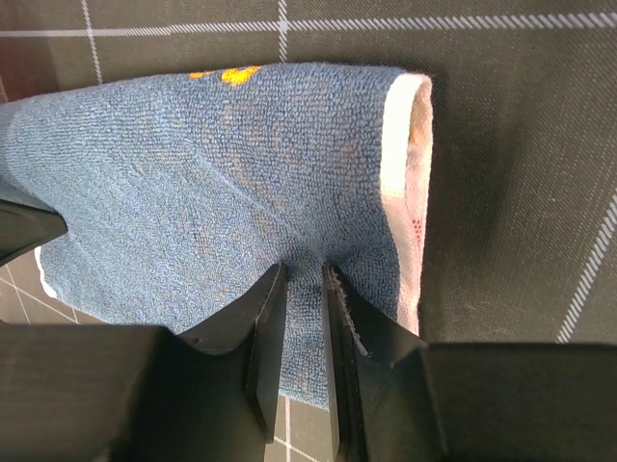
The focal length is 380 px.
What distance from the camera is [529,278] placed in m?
0.12

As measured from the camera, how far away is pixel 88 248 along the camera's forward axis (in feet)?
0.74

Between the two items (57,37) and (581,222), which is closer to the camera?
(581,222)

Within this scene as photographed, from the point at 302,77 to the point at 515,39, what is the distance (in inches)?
2.26

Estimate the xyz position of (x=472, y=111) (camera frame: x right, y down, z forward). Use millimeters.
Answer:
(46, -34, 106)

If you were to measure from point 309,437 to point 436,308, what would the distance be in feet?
0.39

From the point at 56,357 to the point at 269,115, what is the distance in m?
0.10

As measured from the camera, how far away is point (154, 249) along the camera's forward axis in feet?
0.62

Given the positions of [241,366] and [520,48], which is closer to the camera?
[241,366]

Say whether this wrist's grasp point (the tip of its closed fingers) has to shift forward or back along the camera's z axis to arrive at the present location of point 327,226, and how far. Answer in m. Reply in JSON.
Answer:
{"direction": "back", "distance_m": 0.024}

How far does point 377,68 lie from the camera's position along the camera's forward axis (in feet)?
0.34

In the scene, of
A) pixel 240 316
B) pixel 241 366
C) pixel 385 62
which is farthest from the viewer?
pixel 385 62

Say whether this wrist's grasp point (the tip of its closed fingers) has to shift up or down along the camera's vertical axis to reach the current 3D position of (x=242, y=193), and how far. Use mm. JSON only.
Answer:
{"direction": "up", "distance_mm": 32}

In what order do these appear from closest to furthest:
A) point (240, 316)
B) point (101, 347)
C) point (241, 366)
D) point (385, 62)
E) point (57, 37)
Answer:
point (101, 347)
point (241, 366)
point (240, 316)
point (385, 62)
point (57, 37)

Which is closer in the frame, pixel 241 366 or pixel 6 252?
pixel 241 366

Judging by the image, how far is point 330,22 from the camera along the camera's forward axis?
11.8cm

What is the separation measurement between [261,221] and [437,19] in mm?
87

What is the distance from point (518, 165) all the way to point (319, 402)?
0.393 feet

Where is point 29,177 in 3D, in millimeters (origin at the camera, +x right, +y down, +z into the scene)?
(-155, -29, 206)

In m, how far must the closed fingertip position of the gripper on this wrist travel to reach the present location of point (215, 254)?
0.04

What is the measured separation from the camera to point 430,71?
108 mm

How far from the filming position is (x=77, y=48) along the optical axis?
185mm

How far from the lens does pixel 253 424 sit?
0.08 meters

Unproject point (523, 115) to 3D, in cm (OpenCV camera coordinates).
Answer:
(5.7, -3.1, 10.0)

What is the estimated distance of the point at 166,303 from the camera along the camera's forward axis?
0.21m

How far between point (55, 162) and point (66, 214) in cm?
4.1

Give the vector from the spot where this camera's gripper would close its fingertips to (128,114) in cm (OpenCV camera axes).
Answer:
(-6.9, -6.5, 0.0)
